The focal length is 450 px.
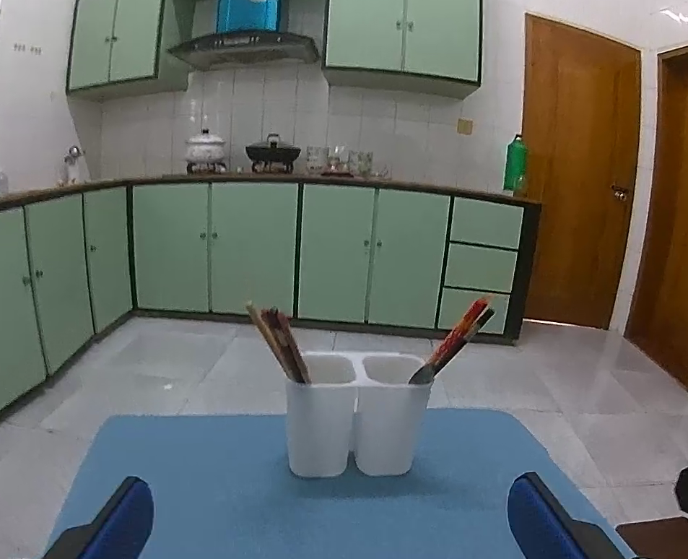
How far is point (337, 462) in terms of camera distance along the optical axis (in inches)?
17.57

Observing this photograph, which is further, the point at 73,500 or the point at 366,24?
the point at 366,24

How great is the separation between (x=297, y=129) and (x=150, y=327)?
1408mm

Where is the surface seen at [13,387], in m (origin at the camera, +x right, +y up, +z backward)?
(-1.212, -0.344, -1.255)

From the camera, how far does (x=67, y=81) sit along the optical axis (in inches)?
81.88

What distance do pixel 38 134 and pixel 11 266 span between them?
44.98 inches

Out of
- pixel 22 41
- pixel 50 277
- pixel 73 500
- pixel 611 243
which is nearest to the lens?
pixel 73 500

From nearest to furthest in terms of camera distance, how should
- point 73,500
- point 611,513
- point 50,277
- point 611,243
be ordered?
point 73,500, point 611,513, point 50,277, point 611,243

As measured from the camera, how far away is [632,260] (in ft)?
8.351

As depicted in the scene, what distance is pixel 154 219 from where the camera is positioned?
7.155 ft

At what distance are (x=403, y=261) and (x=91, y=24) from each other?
90.12 inches

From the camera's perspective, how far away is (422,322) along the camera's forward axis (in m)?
2.244

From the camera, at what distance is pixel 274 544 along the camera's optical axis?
0.344 meters

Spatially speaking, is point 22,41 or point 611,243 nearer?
point 22,41

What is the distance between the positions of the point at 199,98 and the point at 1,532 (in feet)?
8.213

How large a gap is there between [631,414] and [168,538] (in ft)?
6.318

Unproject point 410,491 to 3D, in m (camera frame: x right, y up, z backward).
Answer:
(0.073, -0.223, -0.430)

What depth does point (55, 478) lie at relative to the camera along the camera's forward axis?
98.7 cm

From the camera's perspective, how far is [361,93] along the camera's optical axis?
2.477 metres

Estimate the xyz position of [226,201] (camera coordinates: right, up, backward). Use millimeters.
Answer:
(-581, 403, -2147)

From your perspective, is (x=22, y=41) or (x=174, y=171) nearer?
(x=22, y=41)

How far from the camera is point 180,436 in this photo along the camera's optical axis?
0.492 m

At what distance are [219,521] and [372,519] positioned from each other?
0.150 m
